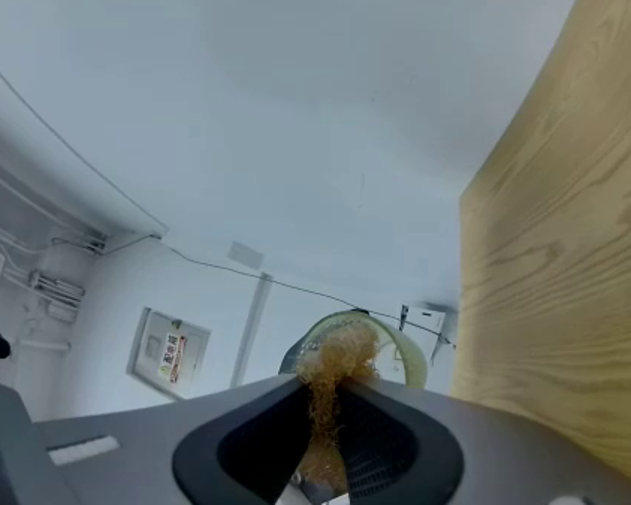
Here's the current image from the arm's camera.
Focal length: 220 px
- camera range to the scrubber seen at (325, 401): 93 millimeters
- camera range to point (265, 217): 778 millimeters
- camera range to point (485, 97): 264 millimeters
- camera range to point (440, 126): 339 millimeters
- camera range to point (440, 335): 990 millimeters
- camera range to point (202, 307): 1116 millimeters
